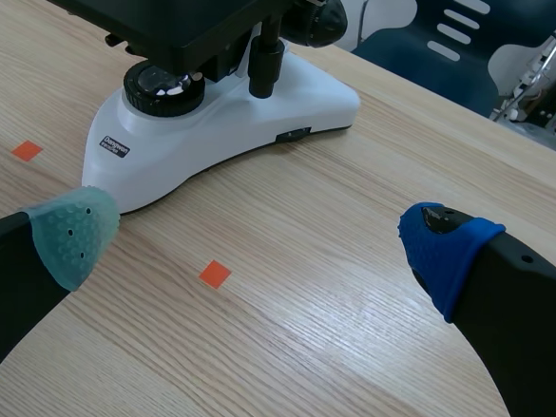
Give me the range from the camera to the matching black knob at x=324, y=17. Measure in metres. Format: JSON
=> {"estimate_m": 0.313}
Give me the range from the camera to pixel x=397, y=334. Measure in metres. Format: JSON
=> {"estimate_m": 0.306}
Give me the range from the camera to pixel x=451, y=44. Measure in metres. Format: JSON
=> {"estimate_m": 1.152}
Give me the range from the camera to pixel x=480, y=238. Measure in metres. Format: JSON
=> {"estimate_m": 0.085}
